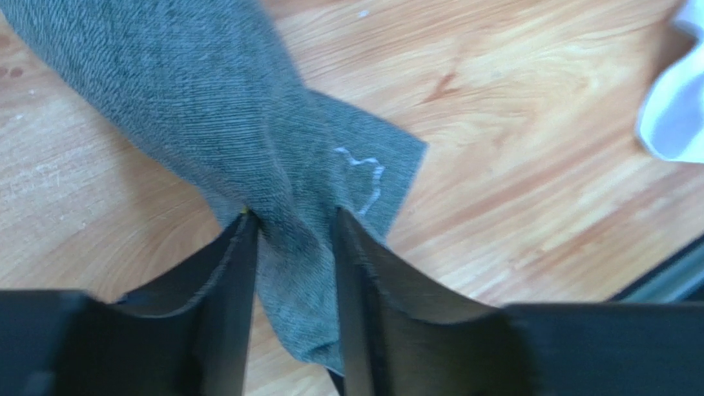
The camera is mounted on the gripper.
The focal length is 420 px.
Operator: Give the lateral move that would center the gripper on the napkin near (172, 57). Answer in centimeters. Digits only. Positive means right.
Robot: -3.8
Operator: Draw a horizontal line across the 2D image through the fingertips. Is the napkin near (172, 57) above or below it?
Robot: above
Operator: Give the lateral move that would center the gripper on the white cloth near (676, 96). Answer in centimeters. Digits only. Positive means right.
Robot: 25.1
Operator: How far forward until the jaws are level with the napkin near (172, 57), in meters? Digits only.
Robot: 0.026
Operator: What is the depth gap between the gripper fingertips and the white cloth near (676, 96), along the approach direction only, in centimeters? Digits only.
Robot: 13.4
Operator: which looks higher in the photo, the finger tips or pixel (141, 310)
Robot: the finger tips
